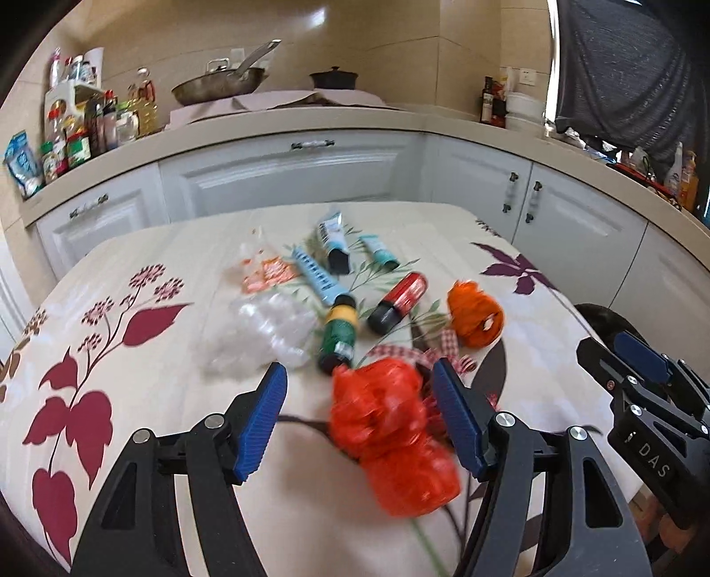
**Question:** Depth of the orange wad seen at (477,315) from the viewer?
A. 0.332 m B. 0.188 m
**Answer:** B

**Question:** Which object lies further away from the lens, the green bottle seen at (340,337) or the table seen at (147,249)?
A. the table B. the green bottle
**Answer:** A

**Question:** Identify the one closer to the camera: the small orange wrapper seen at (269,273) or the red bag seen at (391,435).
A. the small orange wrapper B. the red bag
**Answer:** B

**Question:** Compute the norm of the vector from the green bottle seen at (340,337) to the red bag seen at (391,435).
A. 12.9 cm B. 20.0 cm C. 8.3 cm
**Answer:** C

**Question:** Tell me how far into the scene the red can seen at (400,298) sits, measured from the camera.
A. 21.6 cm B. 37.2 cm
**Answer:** A

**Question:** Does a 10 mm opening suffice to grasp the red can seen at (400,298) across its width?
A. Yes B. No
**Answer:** B

